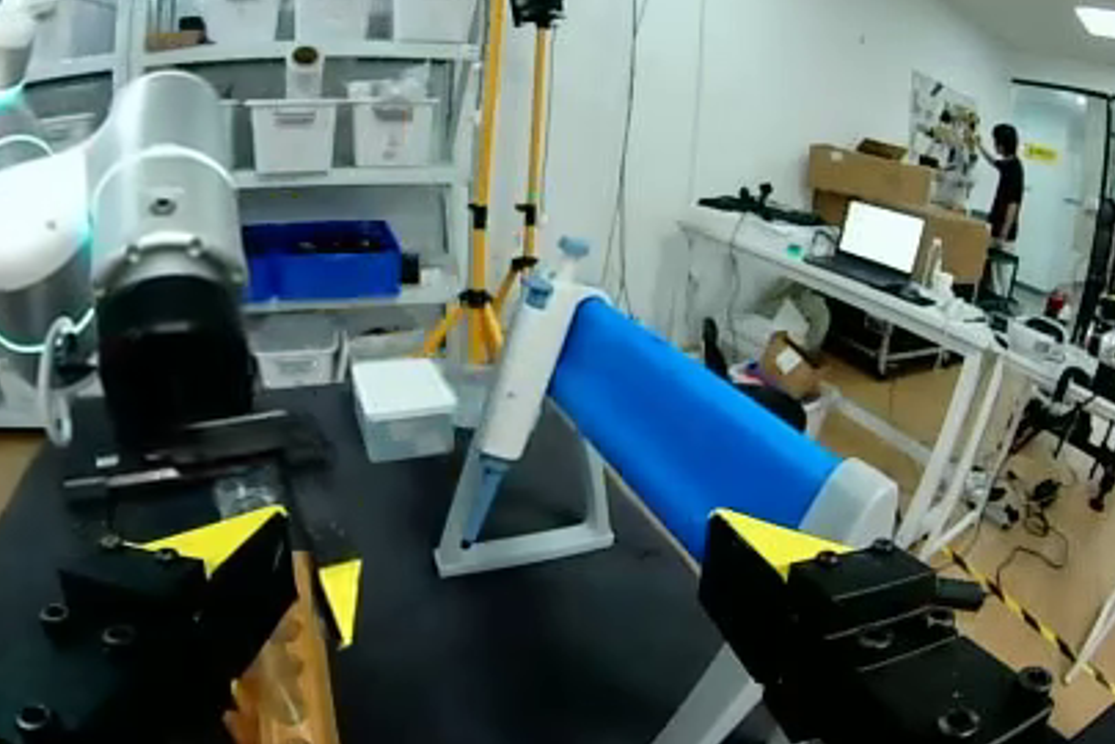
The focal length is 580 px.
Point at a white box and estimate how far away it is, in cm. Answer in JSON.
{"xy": [408, 400], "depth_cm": 64.0}
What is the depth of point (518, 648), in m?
0.391
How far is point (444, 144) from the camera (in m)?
2.271
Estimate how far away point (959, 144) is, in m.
3.390
